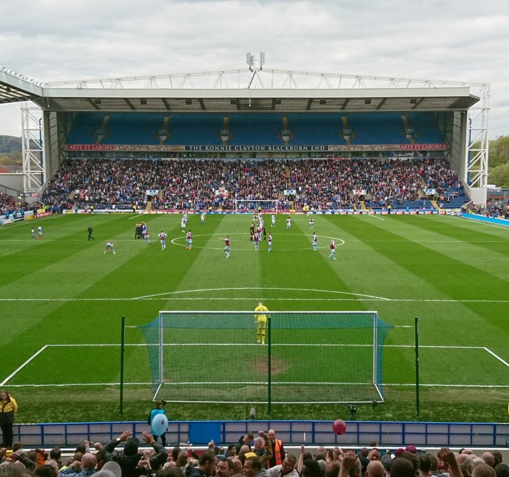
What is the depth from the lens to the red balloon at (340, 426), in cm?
1054.7
